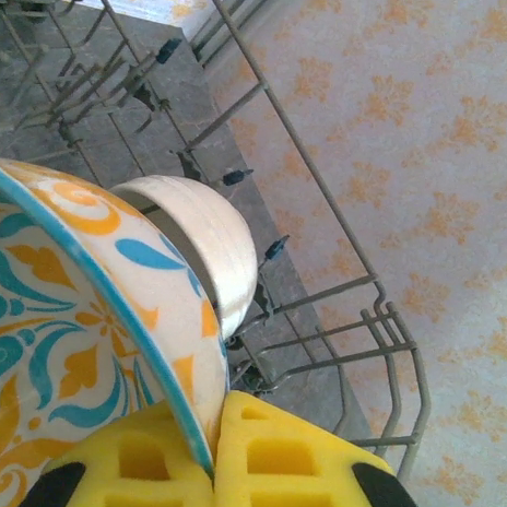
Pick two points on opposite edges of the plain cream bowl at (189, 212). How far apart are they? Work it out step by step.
Real size ≈ 8.8 cm
Edge pixels: (155, 176), (250, 299)
Size in the image = √((250 − 155)² + (299 − 176)²) = 155 px
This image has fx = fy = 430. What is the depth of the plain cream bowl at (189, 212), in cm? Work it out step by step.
Distance from the camera = focal length × real size / size in the image = 430 × 8.8 / 155 = 24.4 cm
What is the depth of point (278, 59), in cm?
52.9
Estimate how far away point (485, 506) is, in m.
0.482
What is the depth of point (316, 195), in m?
0.537
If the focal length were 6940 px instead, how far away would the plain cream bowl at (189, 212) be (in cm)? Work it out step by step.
Distance from the camera = focal length × real size / size in the image = 6940 × 8.8 / 155 = 394.0 cm
